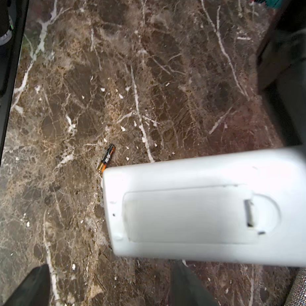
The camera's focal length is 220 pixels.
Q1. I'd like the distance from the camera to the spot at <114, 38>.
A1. About 0.393 m from the camera.

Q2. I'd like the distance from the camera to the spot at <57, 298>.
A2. About 0.232 m from the camera.

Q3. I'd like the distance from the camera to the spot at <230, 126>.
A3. About 0.439 m from the camera.

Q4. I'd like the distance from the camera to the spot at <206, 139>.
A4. About 0.404 m from the camera.

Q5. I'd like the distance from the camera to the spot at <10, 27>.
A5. About 0.292 m from the camera.

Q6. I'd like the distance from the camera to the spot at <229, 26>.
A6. About 0.547 m from the camera.

